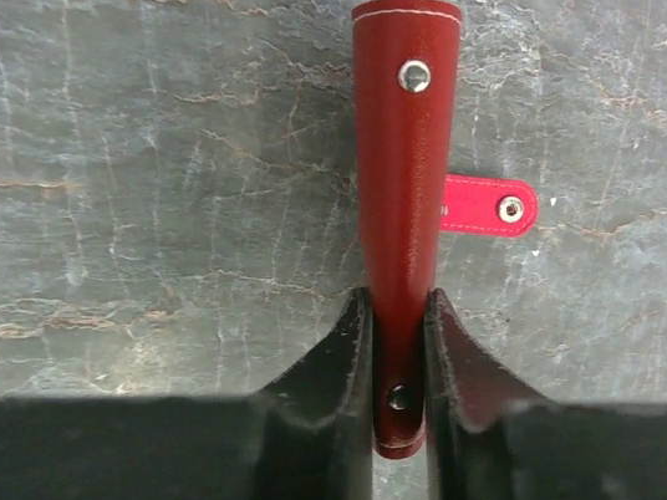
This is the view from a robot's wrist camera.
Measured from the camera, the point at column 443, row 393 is 8.0 centimetres away.
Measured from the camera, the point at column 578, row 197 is 22.9 centimetres away.
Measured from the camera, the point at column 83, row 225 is 15.3 centimetres away.
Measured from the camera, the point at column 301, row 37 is 16.2 centimetres away.
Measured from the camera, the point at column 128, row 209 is 15.6 centimetres away.
